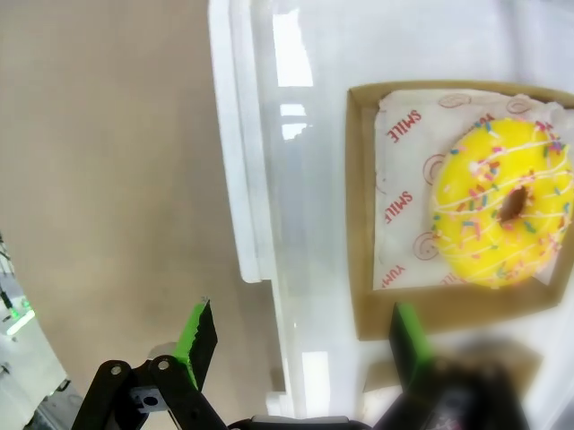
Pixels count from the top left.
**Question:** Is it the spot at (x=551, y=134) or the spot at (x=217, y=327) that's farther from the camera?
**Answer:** My answer is the spot at (x=217, y=327).

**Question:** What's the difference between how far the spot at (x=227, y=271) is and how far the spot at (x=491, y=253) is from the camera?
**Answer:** 2.5 inches, approximately.

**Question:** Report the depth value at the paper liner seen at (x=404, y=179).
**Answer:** 6.5 inches, roughly.

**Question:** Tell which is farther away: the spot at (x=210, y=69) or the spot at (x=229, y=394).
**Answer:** My answer is the spot at (x=229, y=394).

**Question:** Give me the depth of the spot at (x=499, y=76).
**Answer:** Roughly 5.4 inches from the viewpoint.

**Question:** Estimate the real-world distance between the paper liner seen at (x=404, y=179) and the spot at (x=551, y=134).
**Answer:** Roughly 3.4 inches.

